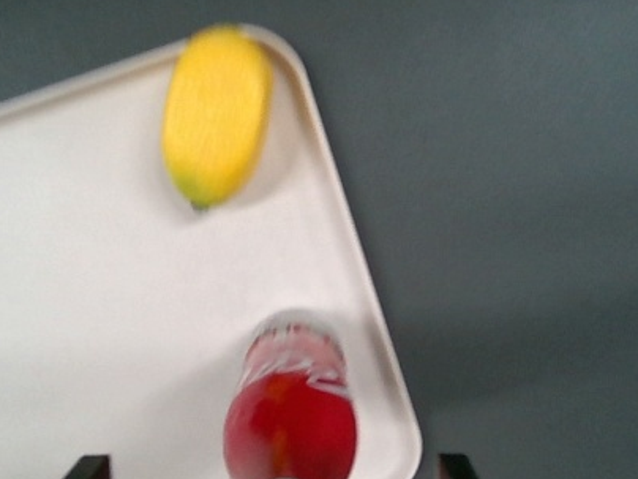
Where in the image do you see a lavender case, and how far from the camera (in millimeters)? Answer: I don't see the lavender case anywhere in the frame.
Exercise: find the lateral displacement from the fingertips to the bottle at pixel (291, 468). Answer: right by 5mm
